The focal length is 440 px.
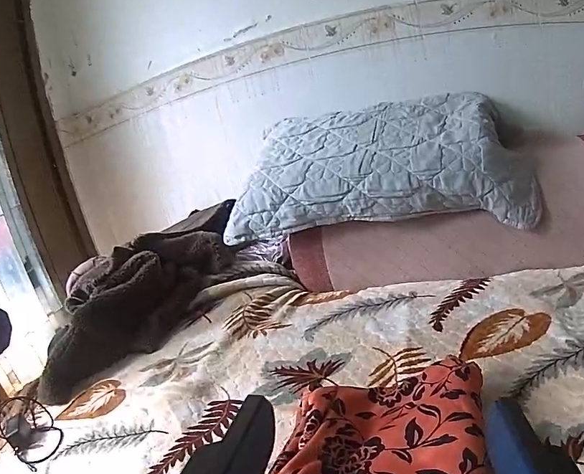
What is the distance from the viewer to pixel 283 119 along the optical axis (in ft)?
3.891

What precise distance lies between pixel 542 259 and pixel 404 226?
0.292 meters

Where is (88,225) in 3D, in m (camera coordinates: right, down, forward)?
(-0.748, -0.057, 1.494)

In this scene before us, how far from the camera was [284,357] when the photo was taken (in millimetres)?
730

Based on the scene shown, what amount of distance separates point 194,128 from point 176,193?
23.0 cm

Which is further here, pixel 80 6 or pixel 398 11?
pixel 80 6

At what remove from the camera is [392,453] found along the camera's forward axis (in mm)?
412

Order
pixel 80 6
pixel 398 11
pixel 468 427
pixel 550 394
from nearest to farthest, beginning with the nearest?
pixel 468 427
pixel 550 394
pixel 398 11
pixel 80 6

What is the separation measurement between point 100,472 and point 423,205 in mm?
722

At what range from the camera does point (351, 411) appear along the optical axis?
49.7cm

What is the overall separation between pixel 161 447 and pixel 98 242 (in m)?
1.135

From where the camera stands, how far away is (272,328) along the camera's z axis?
32.79 inches

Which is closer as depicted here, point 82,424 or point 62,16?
point 82,424

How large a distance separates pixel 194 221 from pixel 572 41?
107.8 cm

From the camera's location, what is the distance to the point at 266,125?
1.212 meters

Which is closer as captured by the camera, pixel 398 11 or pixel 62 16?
pixel 398 11

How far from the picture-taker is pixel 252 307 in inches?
35.44

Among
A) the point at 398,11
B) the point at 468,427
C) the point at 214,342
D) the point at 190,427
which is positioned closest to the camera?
the point at 468,427

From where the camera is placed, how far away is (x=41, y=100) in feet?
4.262

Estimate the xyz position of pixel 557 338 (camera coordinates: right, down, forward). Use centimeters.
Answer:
(39.2, 14.7, 55.8)

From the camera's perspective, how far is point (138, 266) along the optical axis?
93.6cm

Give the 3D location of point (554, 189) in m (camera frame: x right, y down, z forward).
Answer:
(0.516, -0.107, 0.765)

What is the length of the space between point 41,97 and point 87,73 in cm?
17.8
